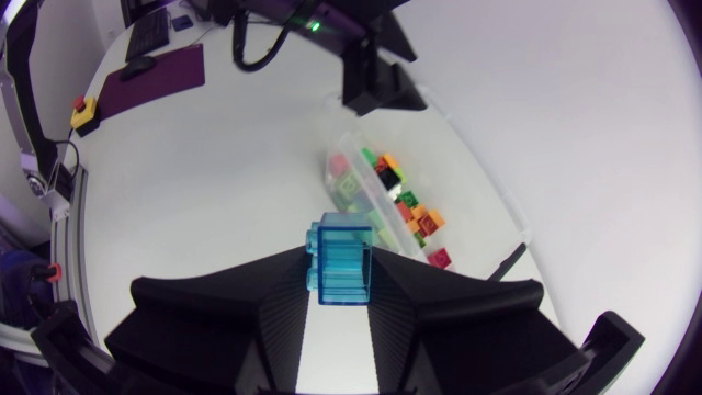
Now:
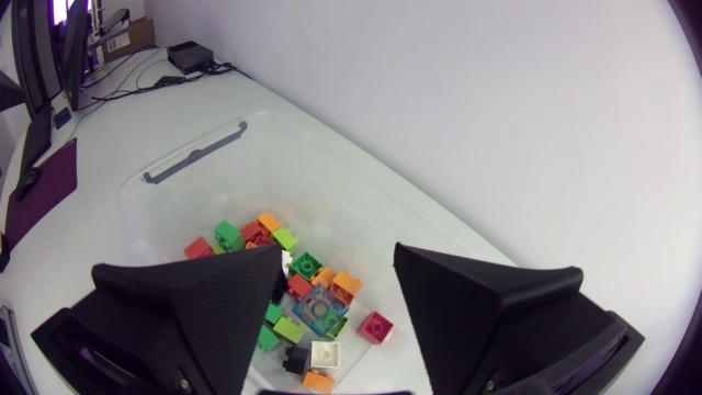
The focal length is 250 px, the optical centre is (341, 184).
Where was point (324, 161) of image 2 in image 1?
[455, 133]
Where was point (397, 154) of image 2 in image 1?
[484, 150]
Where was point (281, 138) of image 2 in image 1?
[429, 108]
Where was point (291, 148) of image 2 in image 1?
[434, 117]
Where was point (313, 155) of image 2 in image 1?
[449, 126]
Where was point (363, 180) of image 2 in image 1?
[477, 152]
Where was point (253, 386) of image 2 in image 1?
hidden
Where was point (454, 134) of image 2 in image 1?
[530, 151]
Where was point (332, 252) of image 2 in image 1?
[432, 195]
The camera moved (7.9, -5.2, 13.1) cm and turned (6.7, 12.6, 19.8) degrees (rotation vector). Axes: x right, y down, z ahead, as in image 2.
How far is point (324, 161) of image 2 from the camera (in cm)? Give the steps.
Same point in image 1: (455, 133)
Lens distortion: too large to triangulate
Estimated depth ≈ 23.6 cm
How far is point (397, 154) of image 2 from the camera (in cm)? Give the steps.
Same point in image 1: (484, 150)
Lens distortion: too large to triangulate
Estimated depth ≈ 49.1 cm
